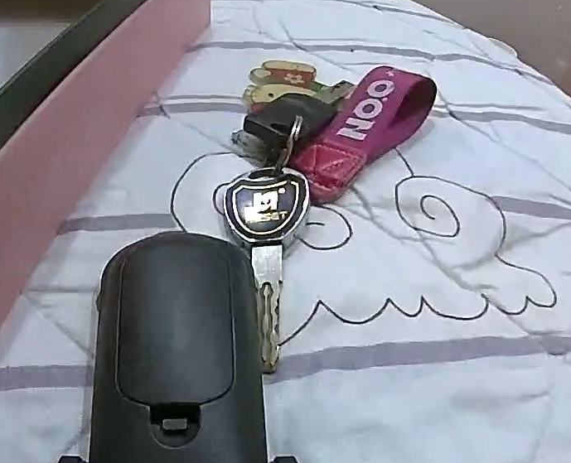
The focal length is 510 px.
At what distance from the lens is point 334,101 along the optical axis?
0.22m

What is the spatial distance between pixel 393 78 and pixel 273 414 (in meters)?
0.15

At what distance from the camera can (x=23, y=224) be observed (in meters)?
0.13

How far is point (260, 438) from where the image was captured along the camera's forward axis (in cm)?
10.7

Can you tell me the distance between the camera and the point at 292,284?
153 millimetres

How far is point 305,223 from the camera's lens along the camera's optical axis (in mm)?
169

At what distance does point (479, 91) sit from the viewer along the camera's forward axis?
259mm

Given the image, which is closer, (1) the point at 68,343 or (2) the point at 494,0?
(1) the point at 68,343

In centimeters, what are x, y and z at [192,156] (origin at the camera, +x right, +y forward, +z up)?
(-3.4, 19.1, 2.9)

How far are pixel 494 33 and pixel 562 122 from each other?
0.86 meters

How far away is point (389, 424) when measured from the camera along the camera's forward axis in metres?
0.12

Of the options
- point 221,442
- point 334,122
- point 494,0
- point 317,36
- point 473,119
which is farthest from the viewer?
point 494,0

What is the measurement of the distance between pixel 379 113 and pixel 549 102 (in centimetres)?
14.3

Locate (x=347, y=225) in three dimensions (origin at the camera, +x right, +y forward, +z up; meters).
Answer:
(0.021, 0.174, 0.002)

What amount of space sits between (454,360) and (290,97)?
12.3 centimetres

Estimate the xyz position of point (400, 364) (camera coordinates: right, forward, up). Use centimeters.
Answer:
(3.3, 13.7, -3.5)

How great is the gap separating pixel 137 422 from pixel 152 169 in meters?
0.11

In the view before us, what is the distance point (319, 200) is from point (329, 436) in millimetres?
84

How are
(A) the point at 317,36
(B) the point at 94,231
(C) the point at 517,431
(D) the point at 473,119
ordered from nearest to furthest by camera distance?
(C) the point at 517,431 → (B) the point at 94,231 → (D) the point at 473,119 → (A) the point at 317,36

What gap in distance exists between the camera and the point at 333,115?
0.676ft

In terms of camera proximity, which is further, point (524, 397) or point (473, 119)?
point (473, 119)

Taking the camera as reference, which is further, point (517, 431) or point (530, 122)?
point (530, 122)

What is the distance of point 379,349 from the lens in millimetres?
140
